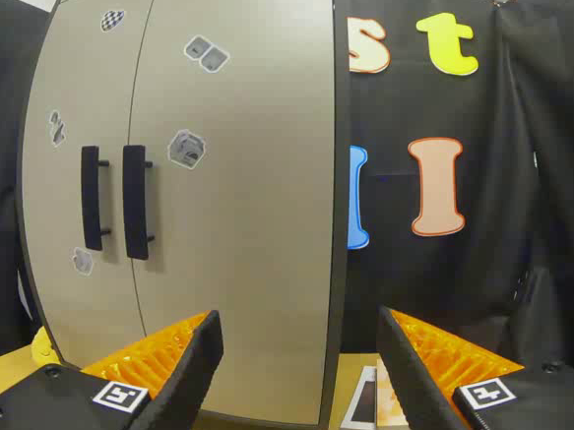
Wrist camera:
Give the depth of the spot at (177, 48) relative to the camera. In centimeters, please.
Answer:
Depth: 33.0 centimeters.
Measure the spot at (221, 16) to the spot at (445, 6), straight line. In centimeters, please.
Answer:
Roughly 94.1 centimeters.
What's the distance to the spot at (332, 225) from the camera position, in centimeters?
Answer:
The camera is 33.1 centimeters from the spot at (332, 225).
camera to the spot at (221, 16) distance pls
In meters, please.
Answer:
Maybe 0.314 meters.
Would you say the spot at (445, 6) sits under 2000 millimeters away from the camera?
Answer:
Yes
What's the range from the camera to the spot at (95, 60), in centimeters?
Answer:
I'd say 35.4 centimeters.
